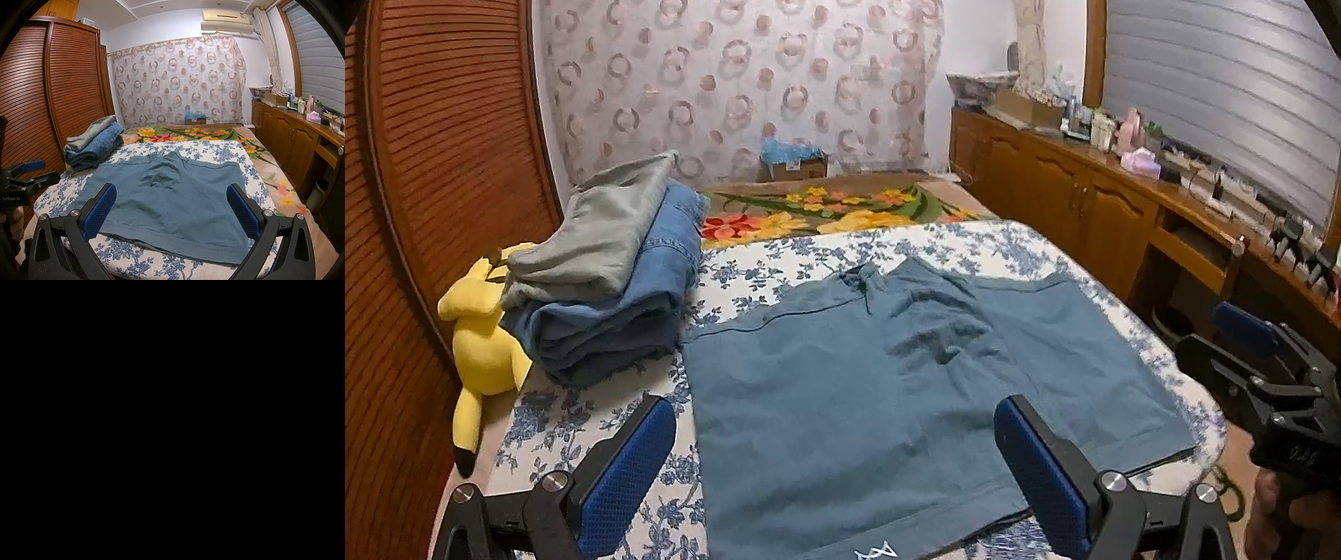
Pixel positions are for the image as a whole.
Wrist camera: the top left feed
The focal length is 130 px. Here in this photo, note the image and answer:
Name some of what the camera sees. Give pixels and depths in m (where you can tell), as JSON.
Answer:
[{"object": "tissue box", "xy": [314, 117]}, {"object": "flowered blanket", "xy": [194, 132], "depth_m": 1.217}, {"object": "air conditioner", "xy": [226, 20]}, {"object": "bed", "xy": [269, 172], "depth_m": 0.536}, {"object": "wooden wardrobe", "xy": [71, 82], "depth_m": 0.825}, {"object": "ring-patterned curtain", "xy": [178, 79]}]

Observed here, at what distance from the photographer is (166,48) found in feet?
5.607

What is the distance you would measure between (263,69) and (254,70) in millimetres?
179

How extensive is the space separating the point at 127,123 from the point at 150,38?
156.9cm

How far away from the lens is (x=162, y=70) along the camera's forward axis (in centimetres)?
186.9

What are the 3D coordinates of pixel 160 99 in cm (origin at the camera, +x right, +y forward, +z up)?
(-13.5, 205.2, 78.7)

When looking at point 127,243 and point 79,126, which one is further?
point 79,126

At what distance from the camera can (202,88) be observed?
1.871 m

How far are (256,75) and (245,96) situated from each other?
1.382 ft

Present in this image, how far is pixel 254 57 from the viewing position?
145.6 cm

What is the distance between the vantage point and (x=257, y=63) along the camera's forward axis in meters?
1.488

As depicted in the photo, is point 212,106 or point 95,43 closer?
point 95,43

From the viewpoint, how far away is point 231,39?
1.436 m

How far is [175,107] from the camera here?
6.770 ft

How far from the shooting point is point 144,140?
3.703 ft

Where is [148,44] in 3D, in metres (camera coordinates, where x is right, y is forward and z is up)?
(-0.348, 1.720, 1.696)

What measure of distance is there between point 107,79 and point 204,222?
2456 millimetres
